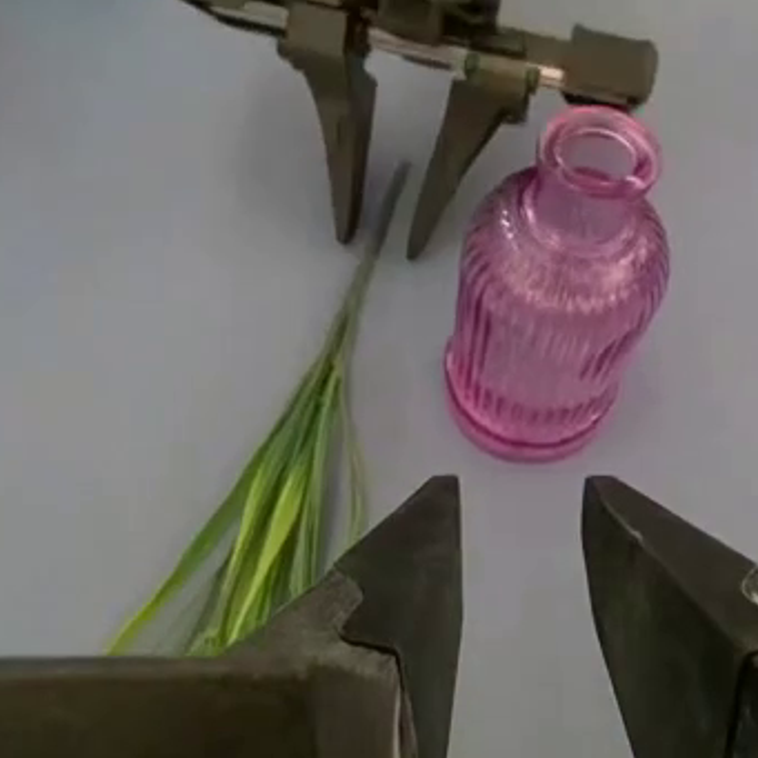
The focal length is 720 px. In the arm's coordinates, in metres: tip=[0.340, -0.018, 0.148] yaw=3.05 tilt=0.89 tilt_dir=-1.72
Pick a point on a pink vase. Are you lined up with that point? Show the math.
Pink vase: pixel (559, 292)
Where the gripper would land, going straight down: (456, 678)
Offset right in the picture ~ 0.021 m
Offset up in the picture ~ 0.084 m
Picture right, in the arm's axes = (cos(yaw), sin(yaw)) = (cos(3.05), sin(3.05)) = (-0.996, 0.091)
Picture up, in the arm's axes = (-sin(yaw), cos(yaw)) = (-0.091, -0.996)
Move = offset right * picture right + offset up * picture up = 0.021 * (-0.996, 0.091) + 0.084 * (-0.091, -0.996) = (-0.029, -0.082) m
Goal = tip + move = (0.340, -0.018) + (-0.029, -0.082) = (0.311, -0.100) m
Length of the move = sqrt((-0.029)**2 + (-0.082)**2) = 0.087 m
Lined up (within 0.02 m)? 0.087 >= 0.02, so no
